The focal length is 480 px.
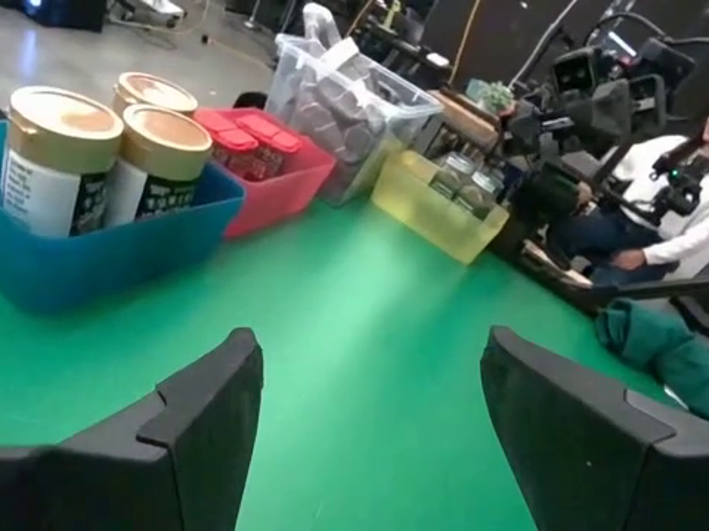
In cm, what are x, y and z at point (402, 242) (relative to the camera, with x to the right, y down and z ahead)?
(6.3, -3.1, 64.5)

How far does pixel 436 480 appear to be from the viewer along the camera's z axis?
1.113 ft

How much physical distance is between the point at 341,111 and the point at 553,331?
1.294ft

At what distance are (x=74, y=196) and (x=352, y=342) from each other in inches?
9.61

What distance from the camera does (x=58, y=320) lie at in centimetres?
29.0

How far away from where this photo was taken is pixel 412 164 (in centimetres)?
77.1

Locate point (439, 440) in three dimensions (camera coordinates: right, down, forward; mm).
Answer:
(65, 136, 373)

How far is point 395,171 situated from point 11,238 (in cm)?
50.9

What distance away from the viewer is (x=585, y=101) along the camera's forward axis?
0.515 meters

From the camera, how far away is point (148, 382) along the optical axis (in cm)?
28.7

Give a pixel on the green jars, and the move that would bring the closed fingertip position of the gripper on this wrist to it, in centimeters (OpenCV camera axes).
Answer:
[468,186], offset (15.6, -13.1, 57.5)

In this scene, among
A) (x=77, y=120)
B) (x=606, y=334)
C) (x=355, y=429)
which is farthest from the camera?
(x=606, y=334)

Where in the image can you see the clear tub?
(358, 102)

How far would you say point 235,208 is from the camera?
1.277ft

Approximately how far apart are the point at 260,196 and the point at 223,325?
140mm

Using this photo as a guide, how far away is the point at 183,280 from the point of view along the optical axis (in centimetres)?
37.6

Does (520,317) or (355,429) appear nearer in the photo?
(355,429)

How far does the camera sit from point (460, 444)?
0.380 meters

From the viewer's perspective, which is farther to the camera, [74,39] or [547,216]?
[74,39]
